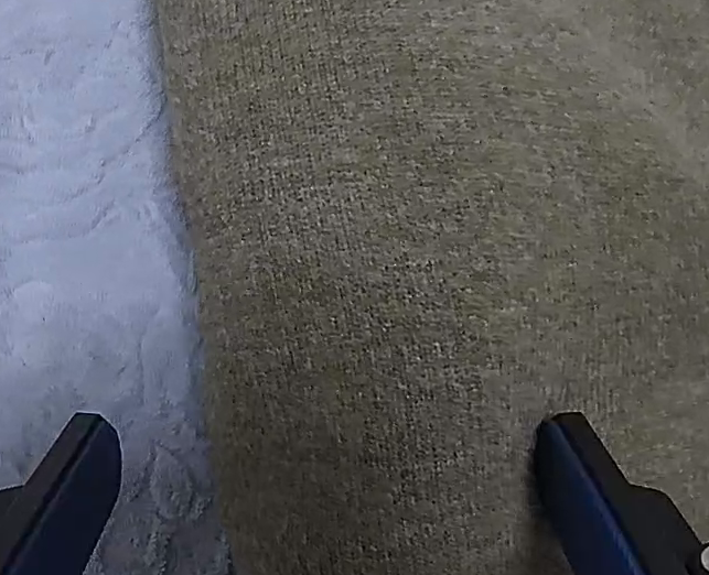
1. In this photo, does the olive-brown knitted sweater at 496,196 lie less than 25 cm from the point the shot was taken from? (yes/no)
Yes.
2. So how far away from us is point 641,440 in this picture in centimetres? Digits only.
13
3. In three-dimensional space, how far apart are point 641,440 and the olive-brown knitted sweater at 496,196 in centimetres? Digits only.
6
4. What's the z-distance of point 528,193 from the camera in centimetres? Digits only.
12
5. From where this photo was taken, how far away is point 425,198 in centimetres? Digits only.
11
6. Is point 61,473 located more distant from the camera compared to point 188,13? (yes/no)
No.
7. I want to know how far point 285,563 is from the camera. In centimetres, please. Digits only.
11
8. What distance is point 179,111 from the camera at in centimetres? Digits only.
12
